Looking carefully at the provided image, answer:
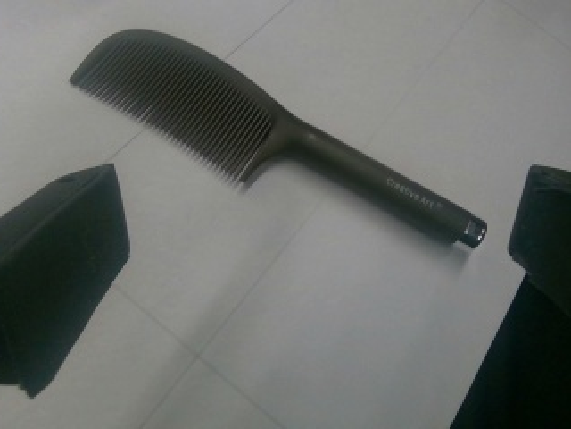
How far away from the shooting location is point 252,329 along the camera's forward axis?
172 millimetres

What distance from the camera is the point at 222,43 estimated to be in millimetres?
221

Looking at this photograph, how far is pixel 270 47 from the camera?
8.85 inches

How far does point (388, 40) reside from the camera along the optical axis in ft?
0.788

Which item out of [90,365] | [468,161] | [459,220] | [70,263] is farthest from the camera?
[468,161]

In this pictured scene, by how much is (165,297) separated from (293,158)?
9.3 centimetres

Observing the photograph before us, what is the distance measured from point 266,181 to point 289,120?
33mm

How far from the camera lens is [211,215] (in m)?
0.187

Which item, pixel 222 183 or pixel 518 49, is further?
pixel 518 49

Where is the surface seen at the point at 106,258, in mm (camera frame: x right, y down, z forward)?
(-37, 9, 80)

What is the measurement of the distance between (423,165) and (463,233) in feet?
0.159

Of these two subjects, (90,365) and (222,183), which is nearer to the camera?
(90,365)

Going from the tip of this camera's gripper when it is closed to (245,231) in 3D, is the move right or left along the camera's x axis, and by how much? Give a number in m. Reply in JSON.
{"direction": "left", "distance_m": 0.026}

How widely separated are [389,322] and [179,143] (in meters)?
0.135

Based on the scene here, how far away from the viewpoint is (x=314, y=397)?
167 mm

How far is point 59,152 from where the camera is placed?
7.34 inches

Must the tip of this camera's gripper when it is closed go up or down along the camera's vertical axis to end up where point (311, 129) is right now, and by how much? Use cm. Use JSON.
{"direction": "up", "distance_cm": 3.8}

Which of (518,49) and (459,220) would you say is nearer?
(459,220)

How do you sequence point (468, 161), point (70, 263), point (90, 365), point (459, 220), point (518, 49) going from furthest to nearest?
point (518, 49) → point (468, 161) → point (459, 220) → point (90, 365) → point (70, 263)

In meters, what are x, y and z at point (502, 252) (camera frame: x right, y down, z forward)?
(0.115, 0.020, 0.202)

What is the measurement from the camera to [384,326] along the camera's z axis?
0.595ft

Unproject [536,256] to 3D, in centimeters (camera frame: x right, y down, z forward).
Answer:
(5.3, 0.9, 8.0)

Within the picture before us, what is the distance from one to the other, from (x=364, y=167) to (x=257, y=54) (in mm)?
94

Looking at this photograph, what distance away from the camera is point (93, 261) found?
0.251 feet

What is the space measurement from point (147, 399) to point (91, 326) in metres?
0.038

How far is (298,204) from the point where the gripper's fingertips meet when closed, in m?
0.088

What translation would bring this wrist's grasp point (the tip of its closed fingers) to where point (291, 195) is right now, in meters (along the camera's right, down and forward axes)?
(-0.004, -0.005, 0.089)
